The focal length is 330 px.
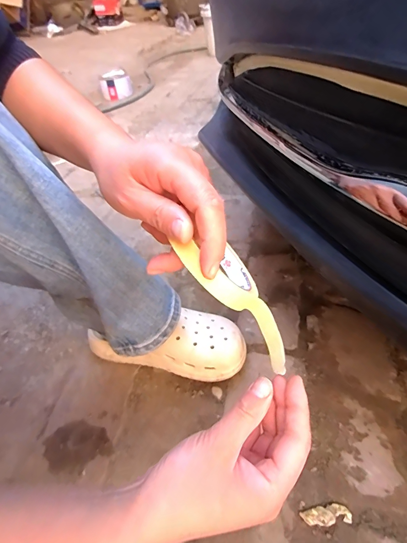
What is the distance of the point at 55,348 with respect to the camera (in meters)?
0.576

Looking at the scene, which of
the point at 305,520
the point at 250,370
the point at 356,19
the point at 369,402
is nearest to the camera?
the point at 356,19

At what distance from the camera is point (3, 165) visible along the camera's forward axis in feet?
0.906

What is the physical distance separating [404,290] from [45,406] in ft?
1.648

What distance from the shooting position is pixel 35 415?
0.493 meters

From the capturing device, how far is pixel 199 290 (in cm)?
64.7

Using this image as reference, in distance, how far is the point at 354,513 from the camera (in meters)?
0.367

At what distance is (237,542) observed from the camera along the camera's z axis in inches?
14.38

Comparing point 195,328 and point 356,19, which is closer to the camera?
point 356,19

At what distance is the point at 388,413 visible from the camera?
0.443m

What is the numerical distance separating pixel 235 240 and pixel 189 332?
0.312 metres

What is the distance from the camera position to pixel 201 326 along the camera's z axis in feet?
1.655

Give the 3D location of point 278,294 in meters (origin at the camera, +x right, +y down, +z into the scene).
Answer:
(0.138, 0.043, 0.613)

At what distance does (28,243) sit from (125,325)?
0.139m

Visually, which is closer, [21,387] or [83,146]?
[83,146]

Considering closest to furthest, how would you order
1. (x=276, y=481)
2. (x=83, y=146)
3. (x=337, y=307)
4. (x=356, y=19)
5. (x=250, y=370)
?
(x=356, y=19) < (x=276, y=481) < (x=83, y=146) < (x=250, y=370) < (x=337, y=307)

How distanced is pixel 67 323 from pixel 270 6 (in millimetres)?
558

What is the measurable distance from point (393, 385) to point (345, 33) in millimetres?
446

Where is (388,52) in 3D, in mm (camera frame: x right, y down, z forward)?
(97, -114, 173)

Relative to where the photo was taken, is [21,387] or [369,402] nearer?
[369,402]

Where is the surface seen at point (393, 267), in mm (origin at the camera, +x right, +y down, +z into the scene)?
(151, -3, 263)

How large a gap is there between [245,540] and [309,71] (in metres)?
0.470

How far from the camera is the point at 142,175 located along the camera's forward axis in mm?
221
